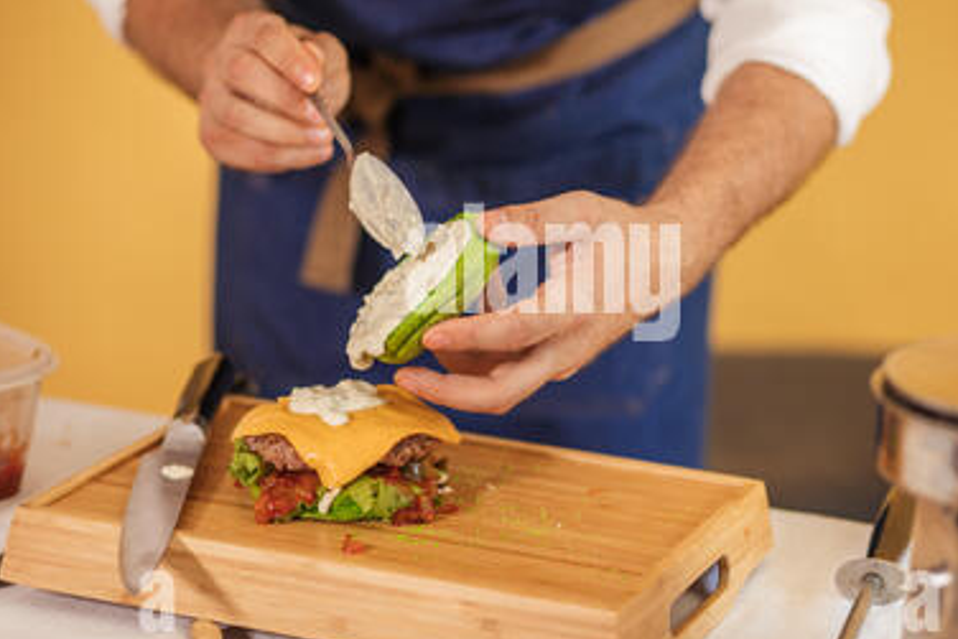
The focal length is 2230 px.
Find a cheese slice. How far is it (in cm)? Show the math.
Location: (350, 436)
Edge pixels: (233, 436), (454, 426)
Size in the image = √((454 − 233)² + (436 − 426)²) = 221 px
Real size ≈ 12.4 cm
Distance = focal length × real size ÷ size in the image = 2230 × 12.4 ÷ 221 = 125.1 cm
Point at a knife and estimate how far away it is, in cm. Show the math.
Location: (169, 474)
Edge pixels: (126, 586), (217, 355)
Size in the image = √((217 − 126)² + (586 − 355)²) = 248 px
Real size ≈ 14.2 cm
Distance = focal length × real size ÷ size in the image = 2230 × 14.2 ÷ 248 = 127.7 cm
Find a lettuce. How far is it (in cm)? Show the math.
Location: (342, 507)
Edge pixels: (230, 469), (408, 505)
Size in the image = √((408 − 230)² + (505 − 469)²) = 182 px
Real size ≈ 10.1 cm
Distance = focal length × real size ÷ size in the image = 2230 × 10.1 ÷ 182 = 123.8 cm
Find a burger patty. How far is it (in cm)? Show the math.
Location: (296, 464)
Edge pixels: (253, 451), (436, 444)
Size in the image = √((436 − 253)² + (451 − 444)²) = 183 px
Real size ≈ 10.3 cm
Distance = focal length × real size ÷ size in the image = 2230 × 10.3 ÷ 183 = 125.5 cm
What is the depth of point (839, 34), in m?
1.515
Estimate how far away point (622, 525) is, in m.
1.256
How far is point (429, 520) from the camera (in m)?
1.254
